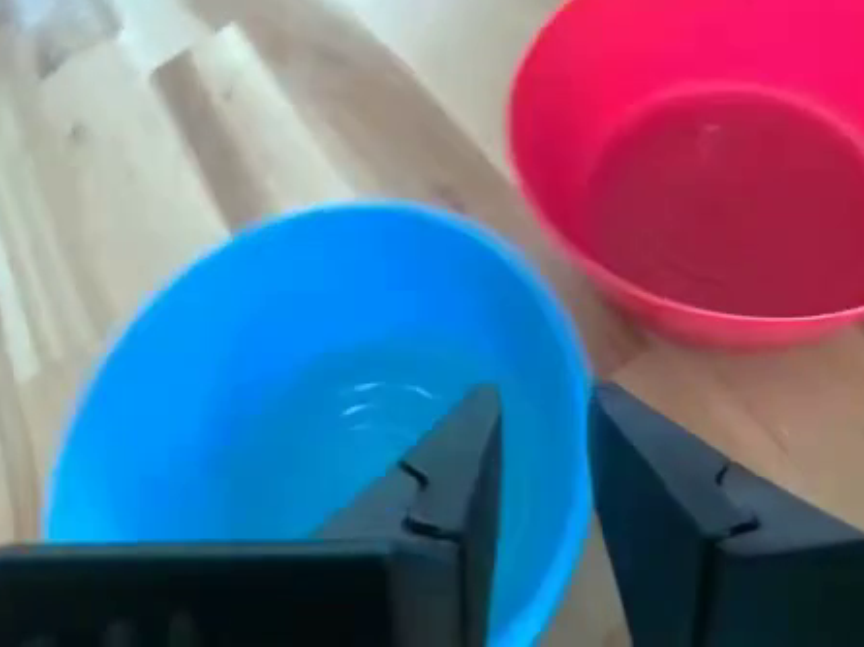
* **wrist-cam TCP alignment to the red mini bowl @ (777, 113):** right: 7.9 cm; up: 4.1 cm
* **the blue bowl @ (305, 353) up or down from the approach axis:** down
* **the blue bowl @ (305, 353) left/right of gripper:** left
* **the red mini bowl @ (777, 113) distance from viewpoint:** 19.6 cm
